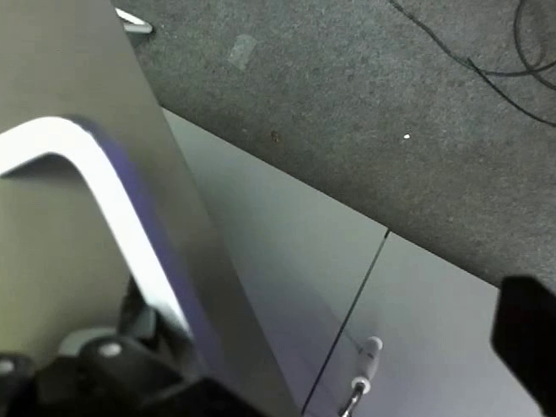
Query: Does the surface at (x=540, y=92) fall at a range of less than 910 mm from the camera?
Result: No
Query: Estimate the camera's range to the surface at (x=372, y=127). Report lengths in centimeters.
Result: About 135.7 cm from the camera.
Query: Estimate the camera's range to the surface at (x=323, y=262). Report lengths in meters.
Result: 0.944 m from the camera.
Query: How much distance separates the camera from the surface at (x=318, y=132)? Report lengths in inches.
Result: I'd estimate 54.7 in.
